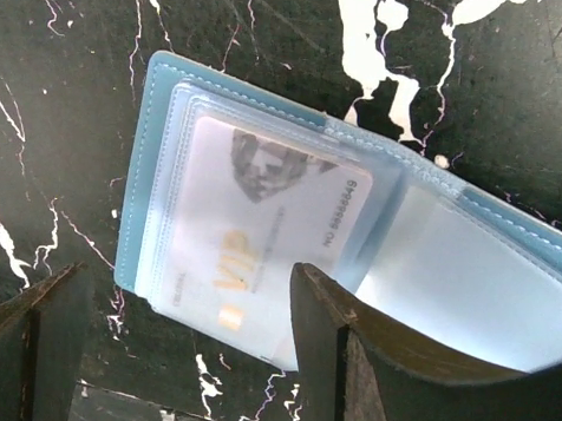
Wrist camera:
Question: Estimate the credit card located at (x=270, y=199)'s real width, not how big it looks in the image.
a) 81 millimetres
b) 57 millimetres
Answer: b

Question: What's the camera's distance to the card holder located at (x=246, y=164)?
a) 108 millimetres
b) 228 millimetres
c) 74 millimetres
d) 157 millimetres
Answer: d

Question: camera to the credit card located at (x=270, y=199) distance pls
a) 278 millimetres
b) 484 millimetres
c) 159 millimetres
Answer: c

